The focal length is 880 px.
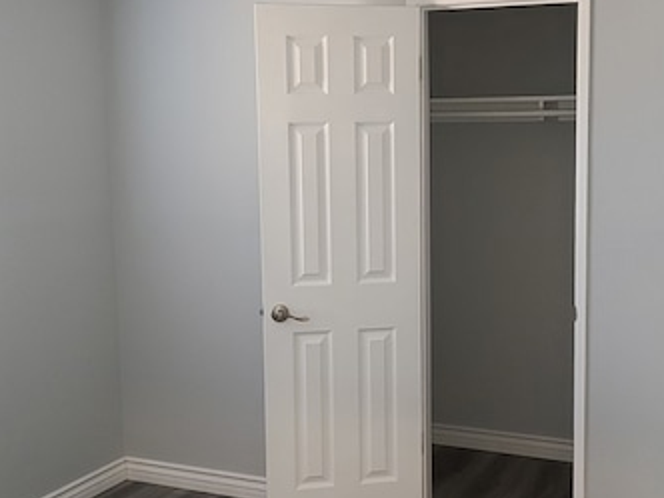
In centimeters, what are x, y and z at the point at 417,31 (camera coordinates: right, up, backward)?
(34, 86, -345)

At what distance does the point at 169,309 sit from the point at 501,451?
1.87 metres

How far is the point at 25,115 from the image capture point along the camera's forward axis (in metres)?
3.80

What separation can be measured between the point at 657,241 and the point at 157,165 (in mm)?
2270

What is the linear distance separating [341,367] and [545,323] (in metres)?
1.35

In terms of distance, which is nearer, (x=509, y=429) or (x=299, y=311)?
(x=299, y=311)

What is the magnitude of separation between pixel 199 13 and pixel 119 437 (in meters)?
2.06

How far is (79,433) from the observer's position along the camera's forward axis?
13.6 ft

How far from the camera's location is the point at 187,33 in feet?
13.1

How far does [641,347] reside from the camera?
3.23 m

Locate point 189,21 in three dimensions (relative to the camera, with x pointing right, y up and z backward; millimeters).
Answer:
(-634, 1021, -3991)

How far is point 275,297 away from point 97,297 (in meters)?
1.08

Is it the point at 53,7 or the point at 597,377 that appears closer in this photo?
the point at 597,377

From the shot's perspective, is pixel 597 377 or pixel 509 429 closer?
pixel 597 377

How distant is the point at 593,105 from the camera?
10.5 feet

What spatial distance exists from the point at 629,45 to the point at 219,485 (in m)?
2.68

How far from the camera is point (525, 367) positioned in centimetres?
450

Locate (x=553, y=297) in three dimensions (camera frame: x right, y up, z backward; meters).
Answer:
(1.13, -0.25, -4.39)

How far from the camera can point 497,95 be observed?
444 centimetres

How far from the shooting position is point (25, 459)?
12.7 feet

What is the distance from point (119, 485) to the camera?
436 centimetres
